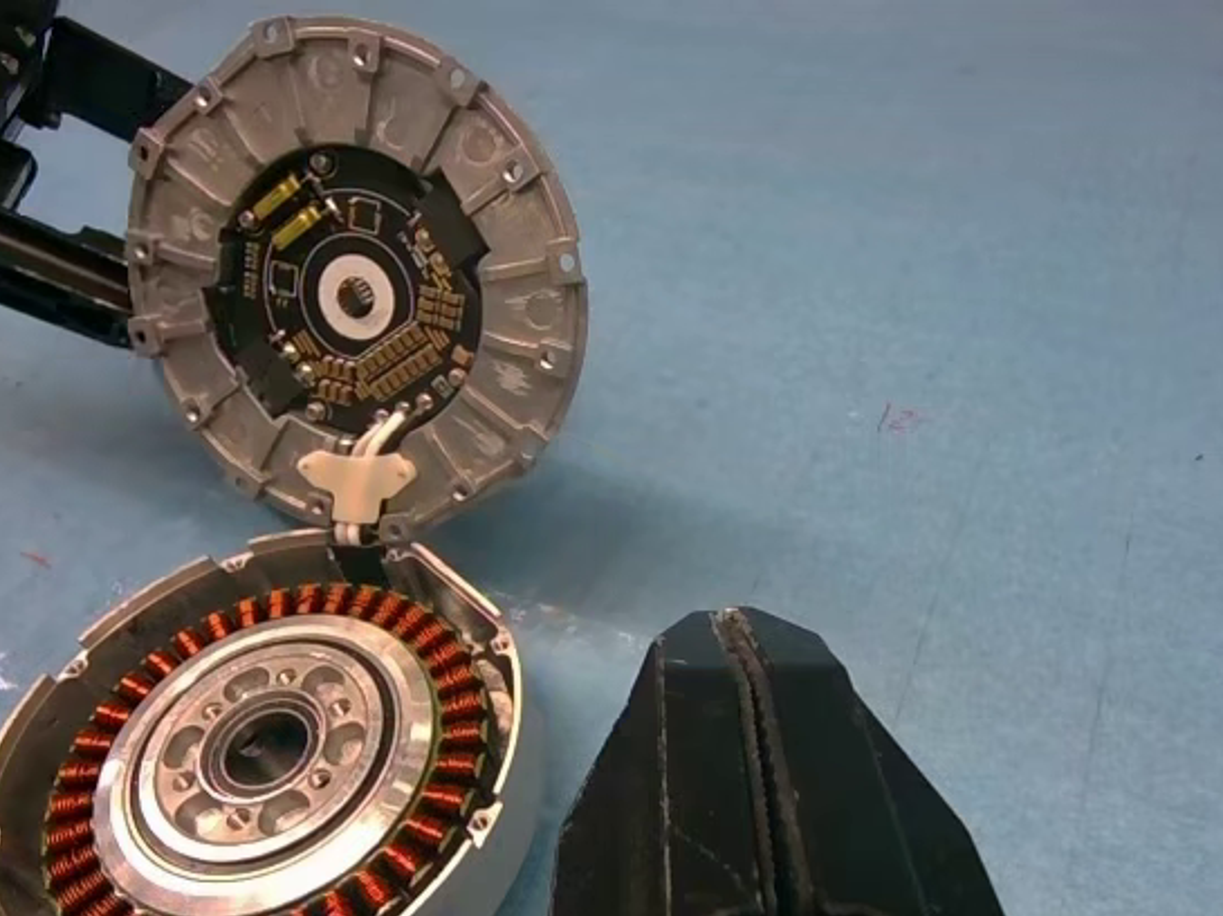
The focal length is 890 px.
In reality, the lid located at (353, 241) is 8.7 cm wide.
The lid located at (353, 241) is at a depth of 16.8 cm.
